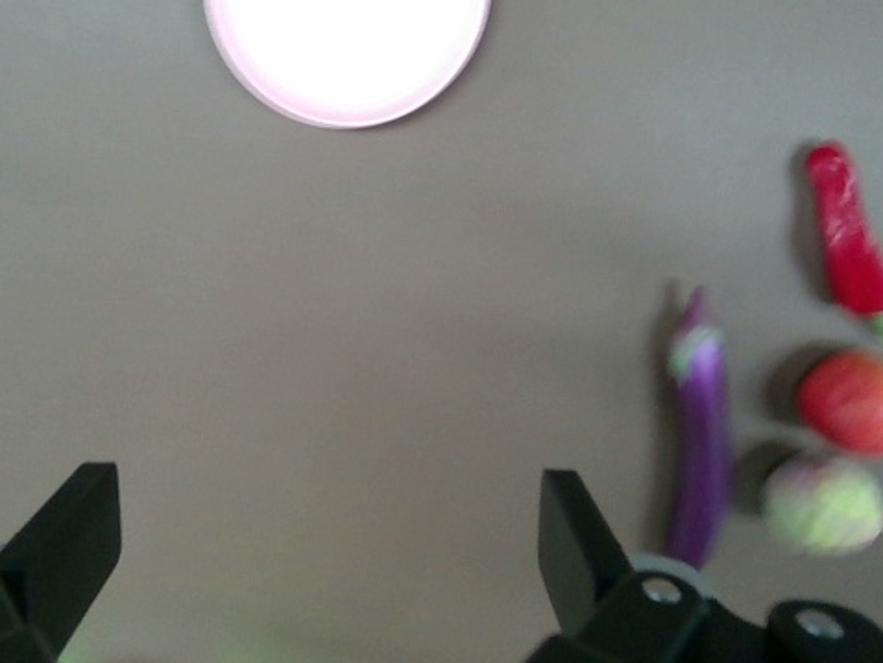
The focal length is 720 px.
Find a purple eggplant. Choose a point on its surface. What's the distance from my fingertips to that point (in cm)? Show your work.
Where the fingertips would meet: pixel (330, 509), depth ≈ 16.4 cm
Purple eggplant: pixel (695, 351), depth ≈ 53.4 cm
Forward = object depth - fingertip depth = 53.4 - 16.4 = 37.0 cm
Right of the fingertips ≈ 25.0 cm
Down from the fingertips ≈ 2.2 cm
Straight-line distance = sqrt(forward^2 + right^2 + down^2) = sqrt(37.0^2 + 25.0^2 + 2.2^2) = 44.7 cm
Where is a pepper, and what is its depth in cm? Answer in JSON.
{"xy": [863, 285], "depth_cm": 52.2}
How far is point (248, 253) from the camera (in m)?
0.562
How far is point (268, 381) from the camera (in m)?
0.582
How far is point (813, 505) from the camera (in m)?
0.545
